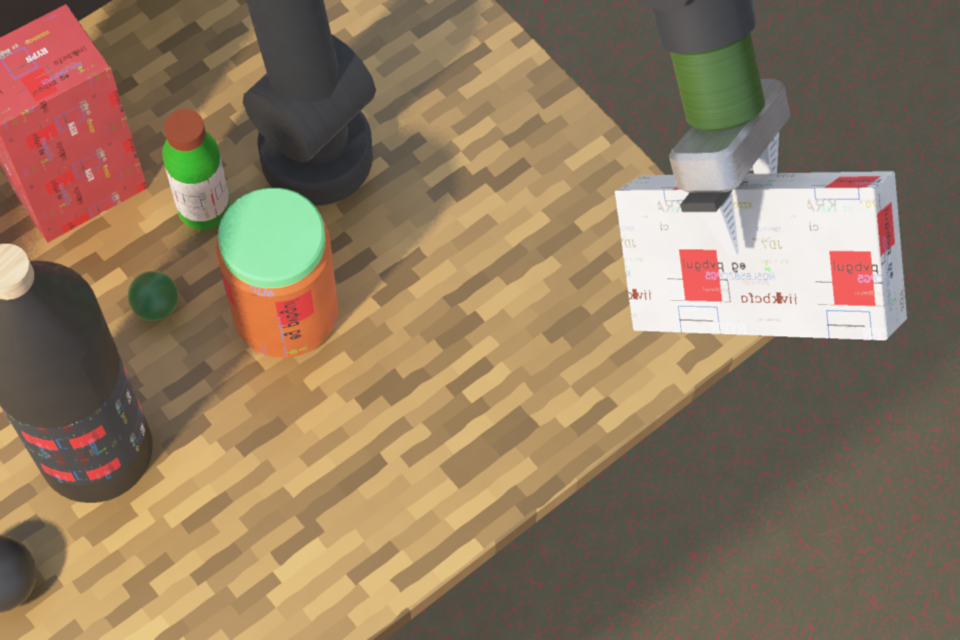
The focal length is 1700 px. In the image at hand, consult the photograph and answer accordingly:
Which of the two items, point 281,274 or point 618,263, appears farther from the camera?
point 618,263

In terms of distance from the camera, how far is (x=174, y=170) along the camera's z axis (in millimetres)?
1316

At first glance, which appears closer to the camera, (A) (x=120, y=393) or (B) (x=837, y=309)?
(B) (x=837, y=309)

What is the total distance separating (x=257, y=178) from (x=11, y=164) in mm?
214

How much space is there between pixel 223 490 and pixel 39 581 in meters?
0.15

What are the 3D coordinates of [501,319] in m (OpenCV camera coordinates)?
(0.017, 0.000, 1.368)

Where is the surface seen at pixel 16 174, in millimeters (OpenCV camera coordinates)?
(-352, -111, 1293)

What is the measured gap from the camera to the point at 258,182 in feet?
4.64

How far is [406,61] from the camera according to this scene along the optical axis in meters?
1.47

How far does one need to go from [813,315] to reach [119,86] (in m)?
0.70

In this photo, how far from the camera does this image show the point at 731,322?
1.03 meters

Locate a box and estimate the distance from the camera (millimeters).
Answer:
(781, 265), 1003 millimeters

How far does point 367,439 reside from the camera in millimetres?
1321

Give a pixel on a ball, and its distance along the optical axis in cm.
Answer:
[152, 295], 132.7 cm

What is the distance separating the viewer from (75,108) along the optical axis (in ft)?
4.14

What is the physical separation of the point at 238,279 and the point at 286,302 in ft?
0.13

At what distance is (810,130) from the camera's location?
2.34 m

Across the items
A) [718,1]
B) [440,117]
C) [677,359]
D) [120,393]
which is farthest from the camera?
[440,117]

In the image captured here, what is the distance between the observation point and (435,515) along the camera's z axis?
1296 mm
